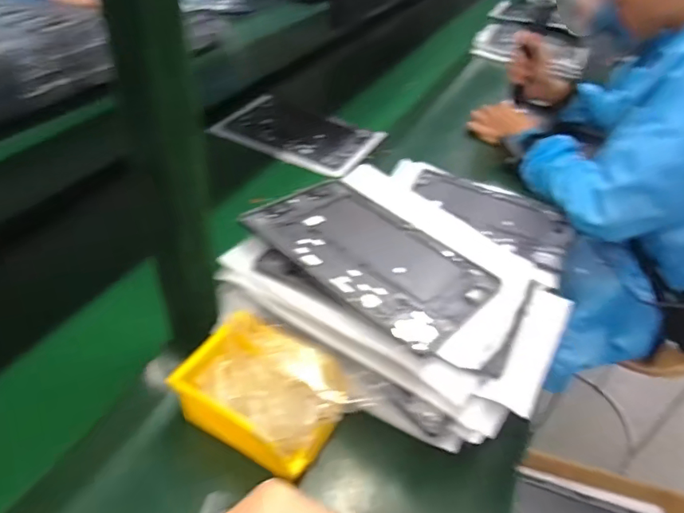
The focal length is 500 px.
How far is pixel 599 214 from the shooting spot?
0.772 metres

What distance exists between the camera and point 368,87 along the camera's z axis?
1285mm

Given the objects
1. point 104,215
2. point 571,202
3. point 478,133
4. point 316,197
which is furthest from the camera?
point 478,133

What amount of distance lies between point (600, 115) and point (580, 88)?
70 millimetres

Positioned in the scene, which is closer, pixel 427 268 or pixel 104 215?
pixel 427 268

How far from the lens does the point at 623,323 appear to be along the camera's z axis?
0.902 m

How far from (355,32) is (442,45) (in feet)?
0.837

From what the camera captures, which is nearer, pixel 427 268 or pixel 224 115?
pixel 427 268

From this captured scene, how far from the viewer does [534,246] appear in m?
0.753

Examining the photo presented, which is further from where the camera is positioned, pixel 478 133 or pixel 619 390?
pixel 619 390

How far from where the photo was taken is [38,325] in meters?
0.772

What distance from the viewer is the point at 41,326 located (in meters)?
0.777

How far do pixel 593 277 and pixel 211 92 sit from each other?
1.047 m

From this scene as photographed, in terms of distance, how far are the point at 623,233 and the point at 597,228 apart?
1.48 inches

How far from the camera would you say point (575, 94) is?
1.056m

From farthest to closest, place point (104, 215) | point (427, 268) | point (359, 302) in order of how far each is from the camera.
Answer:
point (104, 215) → point (427, 268) → point (359, 302)

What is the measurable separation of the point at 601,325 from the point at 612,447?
27.97 inches

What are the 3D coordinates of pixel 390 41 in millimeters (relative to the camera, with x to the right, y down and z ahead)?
(153, -681, 1592)

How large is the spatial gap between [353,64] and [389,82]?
5.70 inches

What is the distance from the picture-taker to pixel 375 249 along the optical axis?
0.557m

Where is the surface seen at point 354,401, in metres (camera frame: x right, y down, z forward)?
(0.011, 0.134, 0.465)

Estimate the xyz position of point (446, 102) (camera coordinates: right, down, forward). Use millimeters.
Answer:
(239, -351, 1143)

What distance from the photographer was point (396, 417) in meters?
0.493
